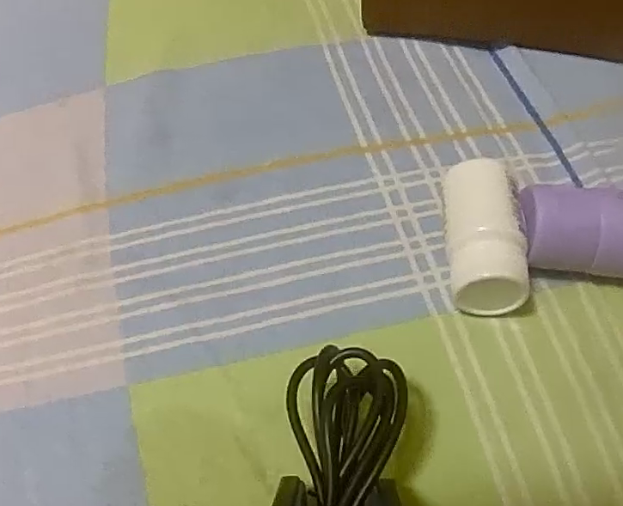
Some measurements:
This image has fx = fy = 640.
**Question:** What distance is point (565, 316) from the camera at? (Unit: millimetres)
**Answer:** Approximately 203 millimeters.

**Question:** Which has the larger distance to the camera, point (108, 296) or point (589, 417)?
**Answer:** Probably point (108, 296).

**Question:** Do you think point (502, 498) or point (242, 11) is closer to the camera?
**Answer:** Closer: point (502, 498)

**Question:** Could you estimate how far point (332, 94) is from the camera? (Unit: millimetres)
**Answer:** I'd say 266 millimeters.

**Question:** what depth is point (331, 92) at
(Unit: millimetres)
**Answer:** Depth: 267 millimeters.

